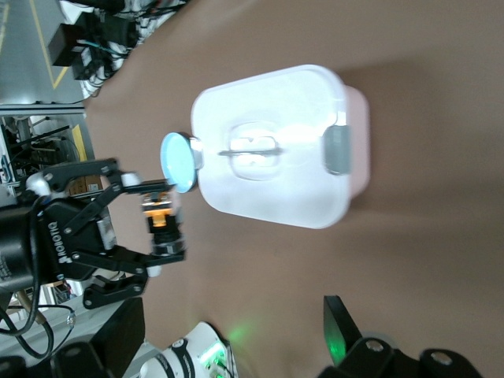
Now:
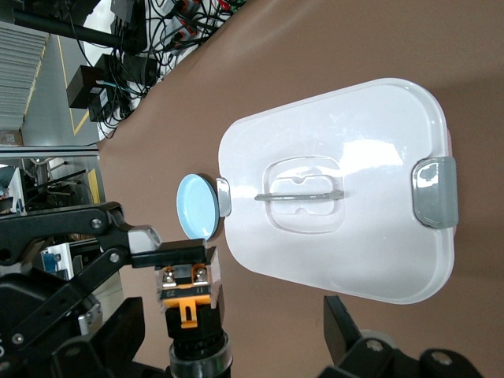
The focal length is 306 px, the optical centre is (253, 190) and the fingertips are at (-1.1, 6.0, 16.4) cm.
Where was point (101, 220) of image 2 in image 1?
[107, 168]
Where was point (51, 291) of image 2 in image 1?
[82, 207]
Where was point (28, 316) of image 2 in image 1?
[72, 219]
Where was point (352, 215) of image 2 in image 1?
[287, 166]
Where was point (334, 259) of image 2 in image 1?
[275, 199]
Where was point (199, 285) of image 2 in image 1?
[164, 203]
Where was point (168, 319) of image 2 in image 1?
[149, 222]
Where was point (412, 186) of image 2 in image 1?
[323, 146]
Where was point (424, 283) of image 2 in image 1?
[329, 213]
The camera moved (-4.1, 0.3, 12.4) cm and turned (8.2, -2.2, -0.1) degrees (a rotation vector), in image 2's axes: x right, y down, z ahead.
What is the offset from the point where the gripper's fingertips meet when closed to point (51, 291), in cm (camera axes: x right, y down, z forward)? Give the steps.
In image 1: (82, 207)
Lens distortion: small
Without the rotation = (82, 207) rotated by (-8.2, 2.2, 0.1) degrees = (94, 250)
Parallax in x = 94 − 51 = 43 px
Pixels from centre = 94 − 253 = -159 px
Depth = (focal length × move right − pixels from centre × move ahead) ÷ parallax = (306 × (-4.1) − (-159) × 12.4) ÷ 43 = (-1254.6 − (-1971.6)) ÷ 43 = 717 ÷ 43 = 16.7 cm
Right of the camera ≈ -11.2 cm
Down from the camera ≈ 5.6 cm
Offset = (right, down, depth) − fingertips = (-11.2, 5.6, 16.7) − (-1.1, 6.0, 16.4) = (-10.1, -0.4, 0.3) cm
Between the fingers? no
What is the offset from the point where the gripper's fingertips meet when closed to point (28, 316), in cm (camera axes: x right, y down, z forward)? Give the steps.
In image 1: (72, 219)
Lens distortion: small
Without the rotation = (72, 219) rotated by (-8.2, 2.2, 0.1) degrees = (83, 263)
Parallax in x = 83 − 28 = 55 px
Pixels from centre = 83 − 253 = -170 px
Depth = (focal length × move right − pixels from centre × move ahead) ÷ parallax = (306 × (-4.1) − (-170) × 12.4) ÷ 55 = (-1254.6 − (-2108)) ÷ 55 = 853.4 ÷ 55 = 15.5 cm
Right of the camera ≈ -11.5 cm
Down from the camera ≈ 6.6 cm
Offset = (right, down, depth) − fingertips = (-11.5, 6.6, 15.5) − (-1.1, 6.0, 16.4) = (-10.4, 0.6, -0.9) cm
Between the fingers? no
